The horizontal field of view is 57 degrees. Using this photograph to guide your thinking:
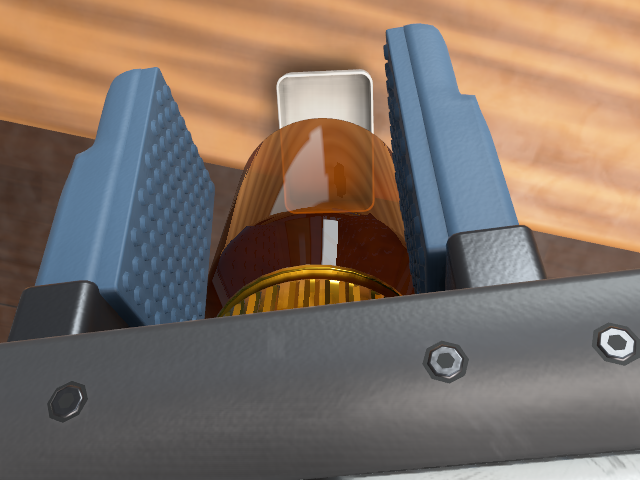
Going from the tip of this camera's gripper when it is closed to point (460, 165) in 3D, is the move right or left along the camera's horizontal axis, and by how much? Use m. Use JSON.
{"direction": "right", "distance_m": 0.028}

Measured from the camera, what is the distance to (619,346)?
0.199ft

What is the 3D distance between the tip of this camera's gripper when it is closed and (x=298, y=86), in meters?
0.404

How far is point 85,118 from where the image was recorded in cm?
53.8

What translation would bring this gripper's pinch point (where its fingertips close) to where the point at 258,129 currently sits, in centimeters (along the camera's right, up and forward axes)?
(-4.9, 7.4, 40.5)

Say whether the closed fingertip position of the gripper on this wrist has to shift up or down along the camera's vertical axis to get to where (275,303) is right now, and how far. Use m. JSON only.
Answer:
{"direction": "down", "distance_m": 0.038}

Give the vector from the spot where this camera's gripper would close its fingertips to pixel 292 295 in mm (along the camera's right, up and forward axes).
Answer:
(2, -37, -22)

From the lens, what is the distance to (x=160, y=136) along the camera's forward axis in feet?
0.365

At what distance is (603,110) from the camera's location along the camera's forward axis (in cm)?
51.3

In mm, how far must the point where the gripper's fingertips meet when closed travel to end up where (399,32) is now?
31

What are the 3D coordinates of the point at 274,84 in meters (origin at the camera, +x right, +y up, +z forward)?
(-0.040, 0.138, 0.519)

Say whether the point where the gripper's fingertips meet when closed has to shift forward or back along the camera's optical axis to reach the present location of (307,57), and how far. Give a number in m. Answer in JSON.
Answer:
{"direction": "forward", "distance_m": 0.382}

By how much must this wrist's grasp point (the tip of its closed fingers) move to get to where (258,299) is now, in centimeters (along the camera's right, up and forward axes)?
(-0.5, -3.8, -1.8)

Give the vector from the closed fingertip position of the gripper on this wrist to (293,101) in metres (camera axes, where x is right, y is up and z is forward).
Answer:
(-0.017, 0.097, 0.393)

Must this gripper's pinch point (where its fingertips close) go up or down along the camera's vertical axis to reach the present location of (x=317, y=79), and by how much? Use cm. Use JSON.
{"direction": "up", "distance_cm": 11.4}

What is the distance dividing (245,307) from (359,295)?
0.070ft

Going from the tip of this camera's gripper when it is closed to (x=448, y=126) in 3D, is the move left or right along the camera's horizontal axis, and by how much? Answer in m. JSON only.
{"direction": "right", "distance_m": 0.027}

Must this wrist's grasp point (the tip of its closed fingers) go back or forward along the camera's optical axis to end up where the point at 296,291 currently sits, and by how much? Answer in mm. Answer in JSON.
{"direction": "back", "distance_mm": 21}
